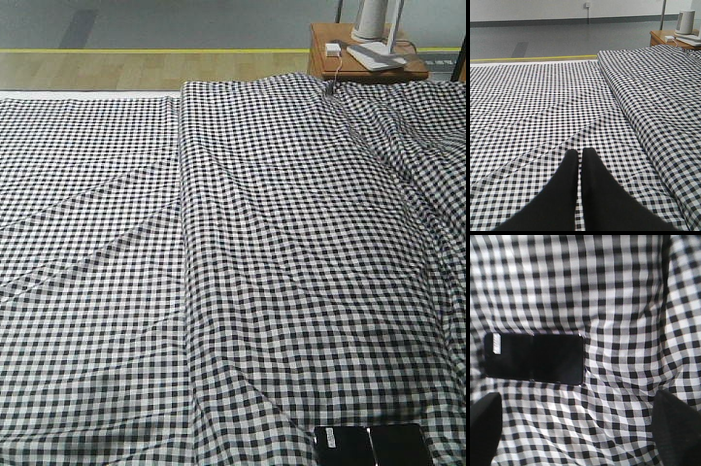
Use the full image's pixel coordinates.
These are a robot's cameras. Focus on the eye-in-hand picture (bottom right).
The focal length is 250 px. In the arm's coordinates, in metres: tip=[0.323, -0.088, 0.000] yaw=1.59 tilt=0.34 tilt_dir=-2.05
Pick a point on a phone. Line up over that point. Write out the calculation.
Phone: pixel (534, 357)
Going straight down, the gripper lands at: (627, 337)
Gap right in the image: about -0.138 m
Gap up in the image: about -0.041 m
Image right, in the arm's axes = (cos(yaw), sin(yaw)) = (cos(1.59), sin(1.59)) = (-0.019, 1.000)
Image up, in the arm's axes = (-sin(yaw), cos(yaw)) = (-1.000, -0.019)
Move = gap right * image right + gap up * image up = -0.138 * (-0.019, 1.000) + (-0.041) * (-1.000, -0.019) = (0.044, -0.137) m
New position = tip + move = (0.323, -0.088) + (0.044, -0.137) = (0.367, -0.225) m
Length of the move = sqrt(0.044^2 + (-0.137)^2) = 0.144 m
Lined up to begin with (within 0.02 m)? 0.144 >= 0.02, so no
